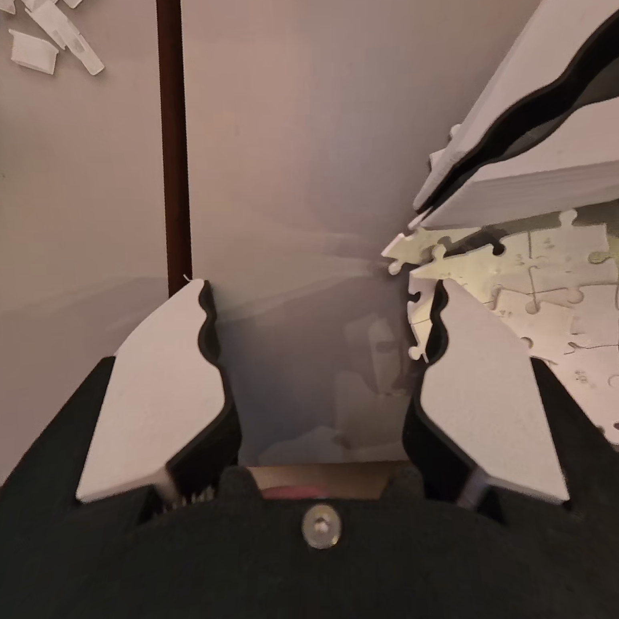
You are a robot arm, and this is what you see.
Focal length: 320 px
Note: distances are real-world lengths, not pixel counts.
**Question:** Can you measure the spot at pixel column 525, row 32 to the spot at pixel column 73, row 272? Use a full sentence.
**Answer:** The spot at pixel column 73, row 272 lies at a distance from the spot at pixel column 525, row 32 of about 7.6 inches.

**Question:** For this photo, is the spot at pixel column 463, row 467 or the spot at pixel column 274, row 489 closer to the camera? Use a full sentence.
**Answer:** The nearer to the camera, of the spot at pixel column 463, row 467 and the spot at pixel column 274, row 489, is the spot at pixel column 463, row 467.

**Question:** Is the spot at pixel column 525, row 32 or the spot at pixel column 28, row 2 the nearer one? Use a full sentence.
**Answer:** Of the spot at pixel column 28, row 2 and the spot at pixel column 525, row 32, the one nearer the lens is the spot at pixel column 525, row 32.

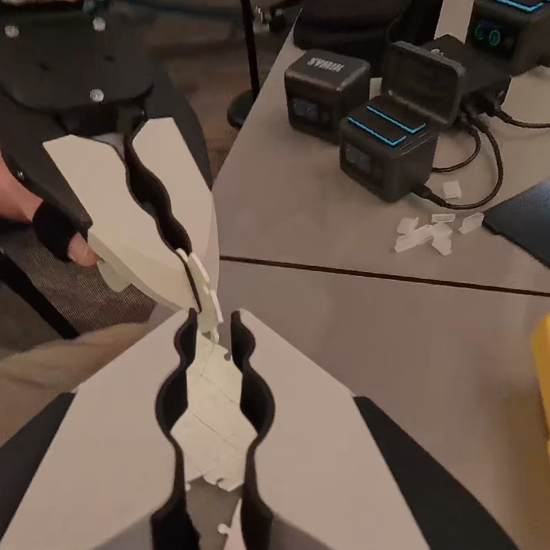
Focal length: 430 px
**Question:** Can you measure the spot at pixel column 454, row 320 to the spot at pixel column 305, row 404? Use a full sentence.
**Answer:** The spot at pixel column 305, row 404 lies at a distance from the spot at pixel column 454, row 320 of about 9.9 inches.

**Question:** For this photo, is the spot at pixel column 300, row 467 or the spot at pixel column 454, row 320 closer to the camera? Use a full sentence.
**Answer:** The nearer to the camera, of the spot at pixel column 300, row 467 and the spot at pixel column 454, row 320, is the spot at pixel column 300, row 467.

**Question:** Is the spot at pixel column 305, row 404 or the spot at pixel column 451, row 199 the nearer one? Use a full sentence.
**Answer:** Of the spot at pixel column 451, row 199 and the spot at pixel column 305, row 404, the one nearer the lens is the spot at pixel column 305, row 404.

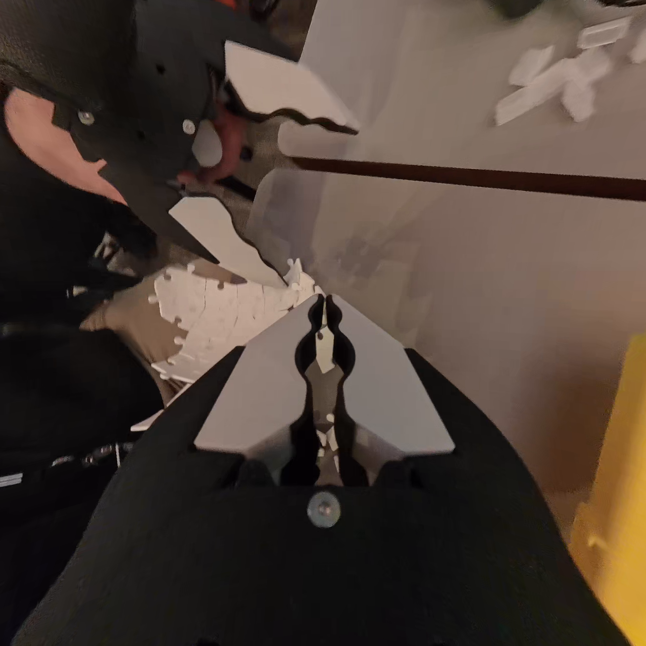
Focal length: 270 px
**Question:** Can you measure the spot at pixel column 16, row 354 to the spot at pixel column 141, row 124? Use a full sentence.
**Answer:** The spot at pixel column 141, row 124 lies at a distance from the spot at pixel column 16, row 354 of about 13.5 inches.

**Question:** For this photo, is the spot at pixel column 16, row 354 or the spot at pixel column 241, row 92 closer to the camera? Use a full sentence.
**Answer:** The nearer to the camera, of the spot at pixel column 16, row 354 and the spot at pixel column 241, row 92, is the spot at pixel column 241, row 92.

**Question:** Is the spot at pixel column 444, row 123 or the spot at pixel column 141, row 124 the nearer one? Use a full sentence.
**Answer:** Of the spot at pixel column 141, row 124 and the spot at pixel column 444, row 123, the one nearer the lens is the spot at pixel column 141, row 124.

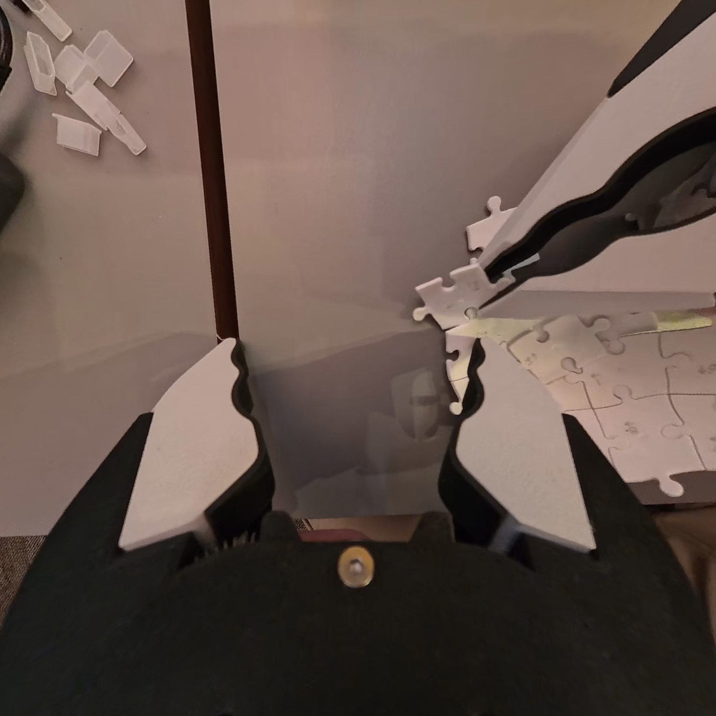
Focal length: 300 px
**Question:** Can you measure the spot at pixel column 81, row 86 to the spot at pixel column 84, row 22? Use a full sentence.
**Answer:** The spot at pixel column 84, row 22 lies at a distance from the spot at pixel column 81, row 86 of about 1.1 inches.

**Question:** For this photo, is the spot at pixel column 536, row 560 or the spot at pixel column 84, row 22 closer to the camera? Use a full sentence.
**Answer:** The nearer to the camera, of the spot at pixel column 536, row 560 and the spot at pixel column 84, row 22, is the spot at pixel column 536, row 560.

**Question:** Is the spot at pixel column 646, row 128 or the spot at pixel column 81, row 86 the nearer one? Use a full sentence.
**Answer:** Of the spot at pixel column 81, row 86 and the spot at pixel column 646, row 128, the one nearer the lens is the spot at pixel column 646, row 128.

